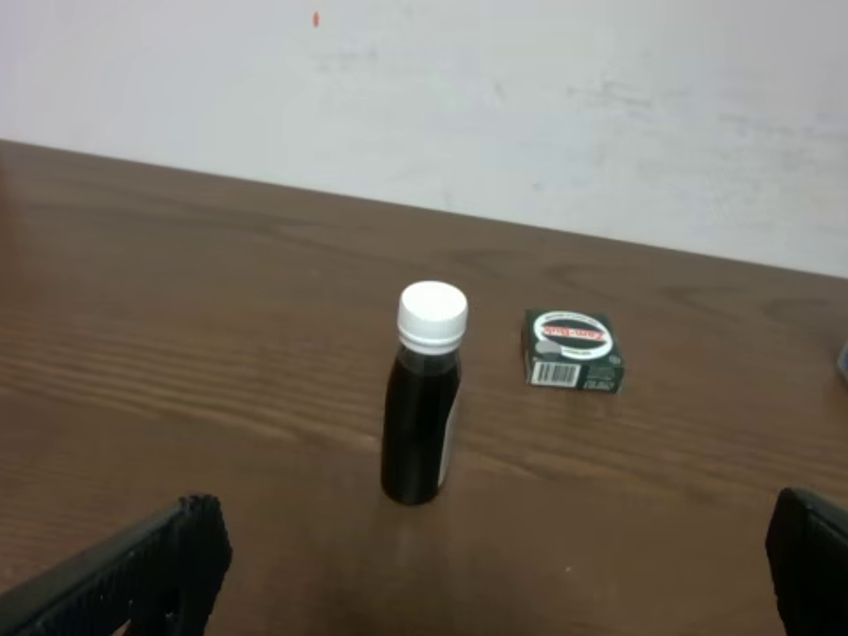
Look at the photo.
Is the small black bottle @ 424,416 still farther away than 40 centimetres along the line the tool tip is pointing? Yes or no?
No.
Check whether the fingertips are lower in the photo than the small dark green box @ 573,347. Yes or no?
Yes.
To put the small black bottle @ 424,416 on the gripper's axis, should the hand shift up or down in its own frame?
In the gripper's frame, the vertical direction toward the small black bottle @ 424,416 is down.
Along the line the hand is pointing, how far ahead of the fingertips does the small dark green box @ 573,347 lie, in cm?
The small dark green box @ 573,347 is 26.8 centimetres ahead.
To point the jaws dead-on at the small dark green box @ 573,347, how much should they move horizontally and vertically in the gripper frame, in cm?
The alignment correction needed for the small dark green box @ 573,347 in the end effector's frame is 6.0 centimetres right and 11.4 centimetres down.
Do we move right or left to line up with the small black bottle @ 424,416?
Left, I think.
